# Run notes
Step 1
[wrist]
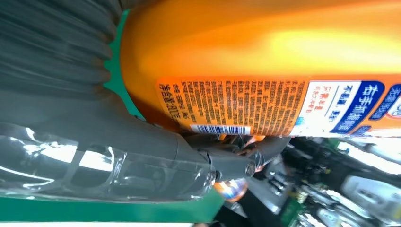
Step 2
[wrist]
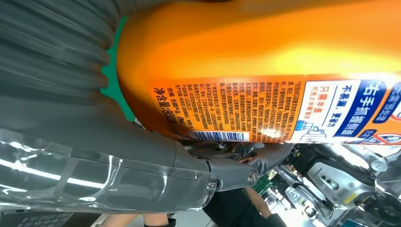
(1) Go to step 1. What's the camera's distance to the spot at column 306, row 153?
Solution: 1.55 m
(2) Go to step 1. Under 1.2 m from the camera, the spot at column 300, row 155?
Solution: no
